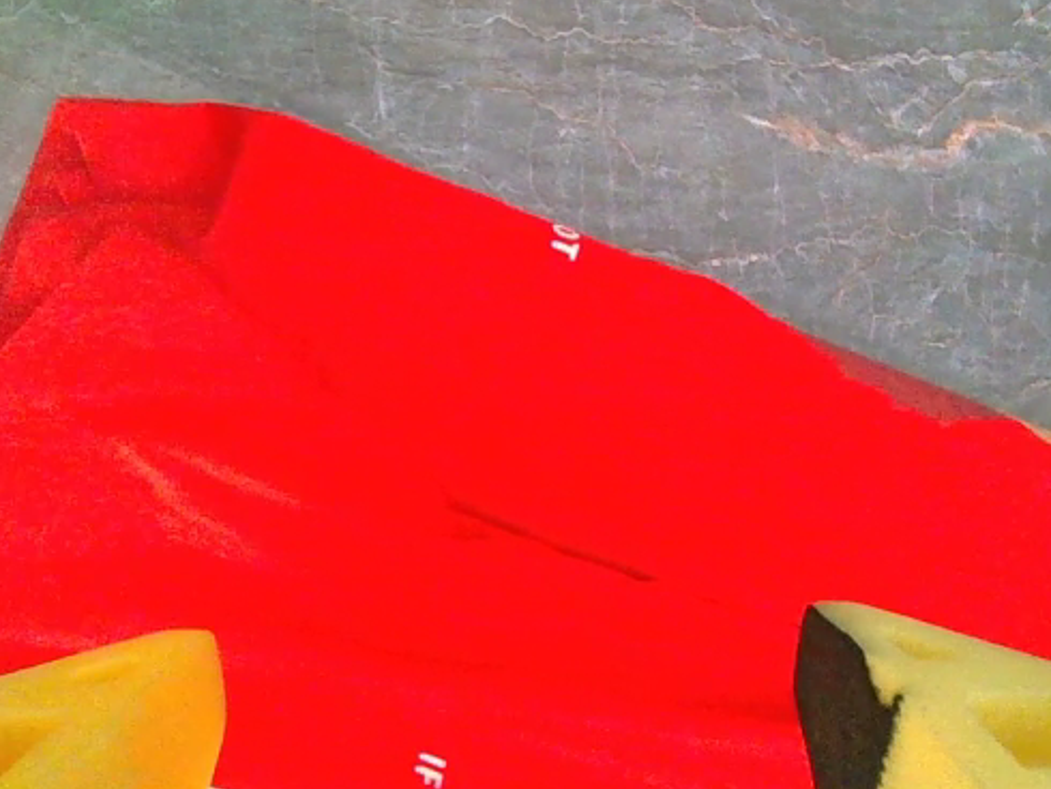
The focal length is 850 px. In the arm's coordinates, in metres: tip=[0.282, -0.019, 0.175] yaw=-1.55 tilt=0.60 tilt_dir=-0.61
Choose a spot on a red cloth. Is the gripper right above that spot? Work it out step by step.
Red cloth: at (464, 421)
Where the gripper would land: (313, 477)
Offset right in the picture ≈ 0.046 m
Offset up in the picture ≈ 0.013 m
Picture right, in the arm's axes = (cos(yaw), sin(yaw)) = (cos(-1.55), sin(-1.55)) = (0.021, -1.000)
Picture up, in the arm's axes = (-sin(yaw), cos(yaw)) = (1.000, 0.021)
Move = offset right * picture right + offset up * picture up = 0.046 * (0.021, -1.000) + 0.013 * (1.000, 0.021) = (0.014, -0.046) m
New position = tip + move = (0.282, -0.019) + (0.014, -0.046) = (0.296, -0.065) m
Length of the move = sqrt(0.014^2 + (-0.046)^2) = 0.048 m
Lined up (within 0.02 m)? 0.048 >= 0.02, so no
